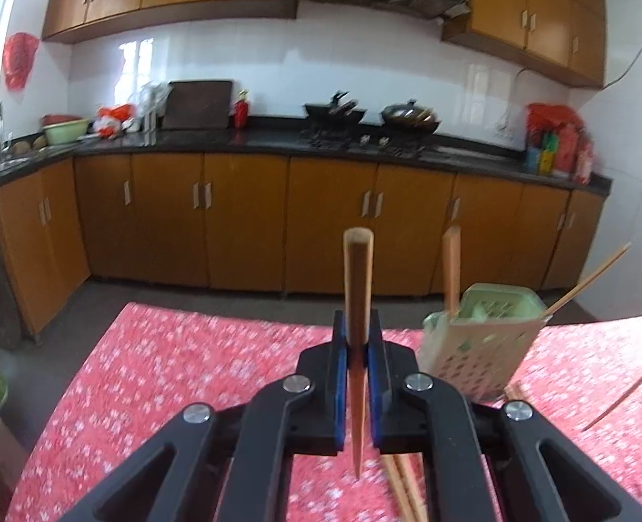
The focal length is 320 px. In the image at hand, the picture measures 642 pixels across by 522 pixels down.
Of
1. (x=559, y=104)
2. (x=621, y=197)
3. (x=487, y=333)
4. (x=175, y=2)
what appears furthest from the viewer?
(x=559, y=104)

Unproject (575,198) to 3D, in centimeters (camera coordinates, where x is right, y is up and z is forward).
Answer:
(147.1, 34.9, 143.3)

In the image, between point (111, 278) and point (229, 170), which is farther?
point (111, 278)

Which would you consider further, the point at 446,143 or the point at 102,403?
the point at 446,143

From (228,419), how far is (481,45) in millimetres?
2097

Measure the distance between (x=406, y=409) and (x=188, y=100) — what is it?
198.2 centimetres

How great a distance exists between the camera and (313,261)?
154.8cm

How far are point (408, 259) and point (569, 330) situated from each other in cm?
108.9

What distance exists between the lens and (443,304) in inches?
66.50

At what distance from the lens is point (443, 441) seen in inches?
2.24

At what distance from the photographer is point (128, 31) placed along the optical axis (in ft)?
4.68

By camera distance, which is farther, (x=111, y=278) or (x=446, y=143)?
(x=446, y=143)

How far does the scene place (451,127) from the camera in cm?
180.3

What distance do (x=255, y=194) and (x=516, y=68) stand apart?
1.89 metres

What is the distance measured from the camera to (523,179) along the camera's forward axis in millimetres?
1389

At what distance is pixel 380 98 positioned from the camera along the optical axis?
172.1 cm

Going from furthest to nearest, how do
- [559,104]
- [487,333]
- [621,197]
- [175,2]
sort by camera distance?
[559,104]
[621,197]
[175,2]
[487,333]

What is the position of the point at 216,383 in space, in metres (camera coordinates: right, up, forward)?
(-0.133, -0.153, 0.370)

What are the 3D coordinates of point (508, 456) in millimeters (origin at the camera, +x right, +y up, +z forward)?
(41, -46, 55)

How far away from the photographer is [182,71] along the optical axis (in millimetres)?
1591

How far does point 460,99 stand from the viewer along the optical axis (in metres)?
1.72

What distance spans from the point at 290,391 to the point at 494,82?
2281mm

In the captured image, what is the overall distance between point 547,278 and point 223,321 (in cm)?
197.6
